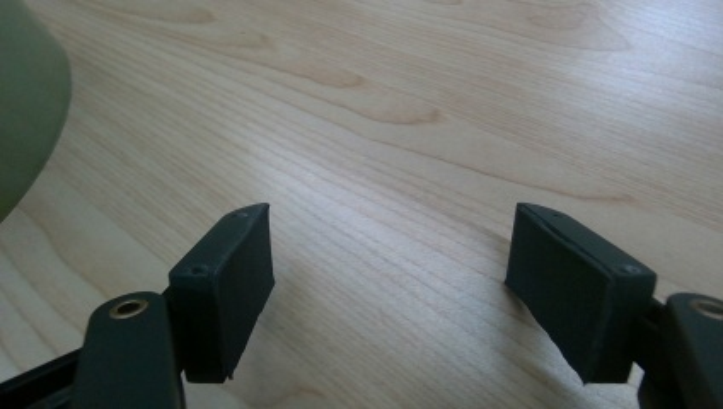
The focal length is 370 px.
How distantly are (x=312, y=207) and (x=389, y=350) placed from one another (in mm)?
51

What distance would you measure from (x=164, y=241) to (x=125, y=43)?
108mm

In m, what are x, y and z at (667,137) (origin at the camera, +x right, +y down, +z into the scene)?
(0.100, -0.022, 0.120)

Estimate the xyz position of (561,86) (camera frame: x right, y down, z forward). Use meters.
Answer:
(0.073, -0.043, 0.133)

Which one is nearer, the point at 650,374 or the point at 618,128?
the point at 650,374

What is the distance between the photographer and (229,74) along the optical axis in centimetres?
15.4

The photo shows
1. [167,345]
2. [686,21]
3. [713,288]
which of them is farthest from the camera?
[686,21]

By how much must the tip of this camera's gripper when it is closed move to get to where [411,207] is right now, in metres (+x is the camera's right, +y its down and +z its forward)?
(0.008, -0.006, 0.007)

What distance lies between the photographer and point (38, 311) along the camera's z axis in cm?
11.9

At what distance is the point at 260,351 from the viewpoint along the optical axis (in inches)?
4.16

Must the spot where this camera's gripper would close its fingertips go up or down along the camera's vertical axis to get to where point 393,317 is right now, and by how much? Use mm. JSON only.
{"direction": "down", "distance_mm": 26}

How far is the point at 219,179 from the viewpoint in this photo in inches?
5.21

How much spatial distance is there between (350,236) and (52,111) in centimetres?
13.4

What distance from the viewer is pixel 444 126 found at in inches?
5.17

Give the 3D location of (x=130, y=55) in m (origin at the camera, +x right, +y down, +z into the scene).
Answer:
(-0.105, -0.068, 0.167)

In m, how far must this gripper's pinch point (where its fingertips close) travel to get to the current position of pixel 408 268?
0.014

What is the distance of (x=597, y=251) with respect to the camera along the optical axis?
2.69 inches

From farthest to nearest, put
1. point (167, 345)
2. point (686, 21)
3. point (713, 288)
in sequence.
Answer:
1. point (686, 21)
2. point (713, 288)
3. point (167, 345)

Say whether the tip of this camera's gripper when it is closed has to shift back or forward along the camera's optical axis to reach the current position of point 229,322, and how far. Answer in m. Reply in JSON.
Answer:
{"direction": "back", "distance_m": 0.043}

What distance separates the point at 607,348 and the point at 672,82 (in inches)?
4.46

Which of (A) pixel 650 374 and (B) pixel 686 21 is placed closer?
(A) pixel 650 374

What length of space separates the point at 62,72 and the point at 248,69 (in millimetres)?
82

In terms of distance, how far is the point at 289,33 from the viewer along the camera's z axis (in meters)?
0.161

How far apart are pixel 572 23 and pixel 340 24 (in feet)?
0.307

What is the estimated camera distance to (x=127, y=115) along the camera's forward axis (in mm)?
152

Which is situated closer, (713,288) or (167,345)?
(167,345)

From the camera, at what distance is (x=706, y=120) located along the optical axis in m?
0.121
